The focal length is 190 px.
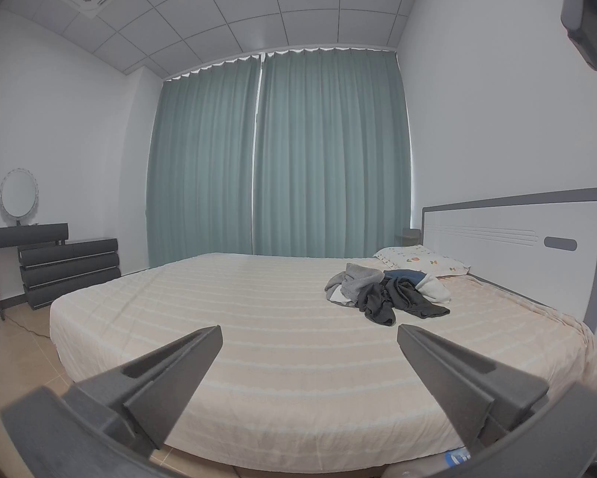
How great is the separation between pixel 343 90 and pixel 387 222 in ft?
5.107

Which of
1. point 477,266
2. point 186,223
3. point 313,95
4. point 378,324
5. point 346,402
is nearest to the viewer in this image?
point 346,402

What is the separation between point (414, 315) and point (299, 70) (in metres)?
2.601

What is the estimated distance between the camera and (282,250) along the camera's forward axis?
2036mm

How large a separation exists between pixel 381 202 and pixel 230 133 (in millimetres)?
1869

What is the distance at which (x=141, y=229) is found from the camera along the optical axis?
218.5 centimetres

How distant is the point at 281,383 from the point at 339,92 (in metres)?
2.449

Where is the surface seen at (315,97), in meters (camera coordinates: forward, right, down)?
(1.817, 0.174, -1.567)

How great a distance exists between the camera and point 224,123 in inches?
78.38

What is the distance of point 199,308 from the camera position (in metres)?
0.640

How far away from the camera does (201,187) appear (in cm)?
210.3

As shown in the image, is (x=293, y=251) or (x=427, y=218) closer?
(x=427, y=218)

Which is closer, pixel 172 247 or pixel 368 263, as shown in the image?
pixel 368 263

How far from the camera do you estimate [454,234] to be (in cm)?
103.3

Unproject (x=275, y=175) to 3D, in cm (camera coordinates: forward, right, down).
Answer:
(196.8, -25.0, -67.5)

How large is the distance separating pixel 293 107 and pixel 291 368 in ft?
7.500

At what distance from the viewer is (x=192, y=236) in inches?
85.90

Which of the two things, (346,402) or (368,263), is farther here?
(368,263)

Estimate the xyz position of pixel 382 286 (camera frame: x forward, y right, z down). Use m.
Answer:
(0.732, 0.344, 0.196)

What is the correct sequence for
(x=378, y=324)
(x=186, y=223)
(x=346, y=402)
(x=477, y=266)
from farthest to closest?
(x=186, y=223)
(x=477, y=266)
(x=378, y=324)
(x=346, y=402)

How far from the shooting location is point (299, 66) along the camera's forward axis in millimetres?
1795

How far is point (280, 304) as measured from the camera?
71.1cm

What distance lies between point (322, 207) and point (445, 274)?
4.253 feet
